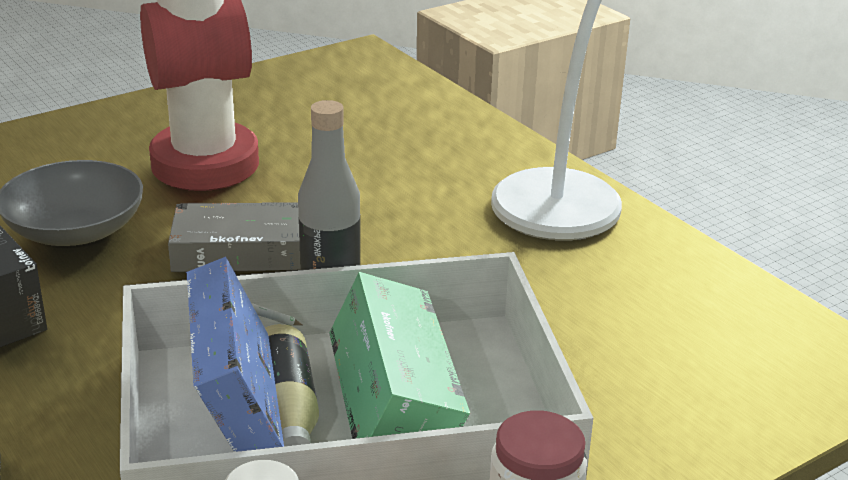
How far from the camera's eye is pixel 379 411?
102.4cm

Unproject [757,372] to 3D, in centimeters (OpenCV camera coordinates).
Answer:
(32.2, 12.8, 120.6)

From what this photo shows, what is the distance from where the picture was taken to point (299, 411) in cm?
106.9

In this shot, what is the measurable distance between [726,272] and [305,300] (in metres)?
0.47

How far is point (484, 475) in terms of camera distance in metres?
1.03

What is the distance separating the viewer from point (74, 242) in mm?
1342

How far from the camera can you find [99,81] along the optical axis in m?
3.61

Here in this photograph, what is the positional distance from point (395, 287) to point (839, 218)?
2.12 meters

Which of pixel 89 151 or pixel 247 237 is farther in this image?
pixel 89 151

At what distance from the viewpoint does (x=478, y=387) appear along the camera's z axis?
1.17m

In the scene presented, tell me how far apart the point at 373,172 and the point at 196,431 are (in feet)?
1.69

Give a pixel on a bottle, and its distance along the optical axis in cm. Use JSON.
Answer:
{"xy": [328, 196], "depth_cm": 117.8}

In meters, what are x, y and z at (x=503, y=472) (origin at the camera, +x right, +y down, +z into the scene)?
(0.058, 0.169, 0.905)

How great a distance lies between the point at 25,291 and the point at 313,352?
0.28m

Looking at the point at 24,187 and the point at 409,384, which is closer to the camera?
the point at 409,384

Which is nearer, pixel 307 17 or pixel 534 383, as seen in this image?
pixel 534 383

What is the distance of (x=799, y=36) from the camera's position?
3540 mm

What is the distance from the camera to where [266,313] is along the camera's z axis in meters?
1.15
